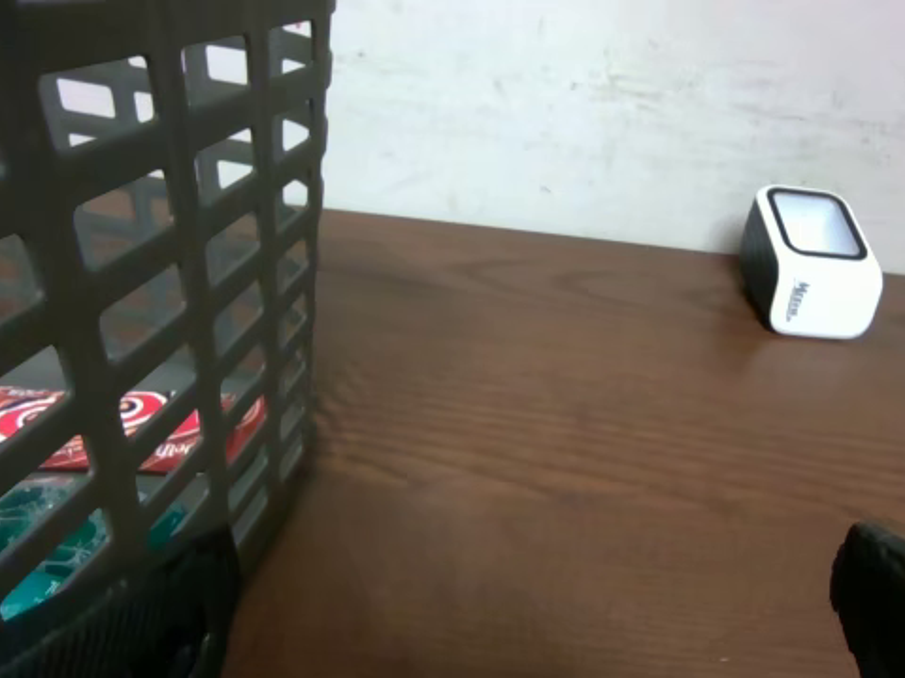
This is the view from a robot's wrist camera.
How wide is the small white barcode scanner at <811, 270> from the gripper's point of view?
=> 11.7 cm.
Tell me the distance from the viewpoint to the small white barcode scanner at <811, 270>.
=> 47.0 cm.
